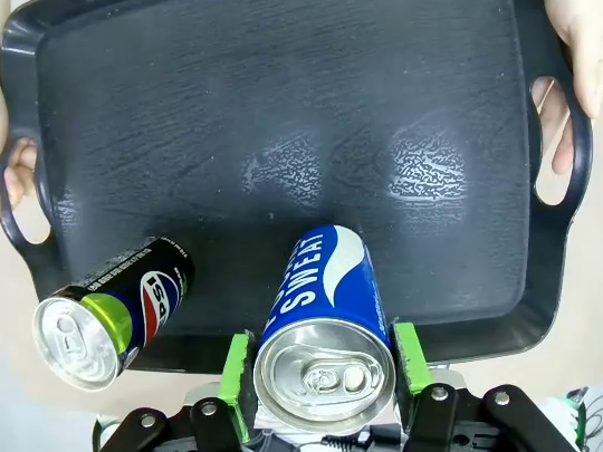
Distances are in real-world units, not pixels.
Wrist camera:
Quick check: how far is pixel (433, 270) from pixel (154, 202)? 20.0 centimeters
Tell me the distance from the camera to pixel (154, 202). 27.0 centimeters
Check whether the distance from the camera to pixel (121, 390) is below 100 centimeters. yes
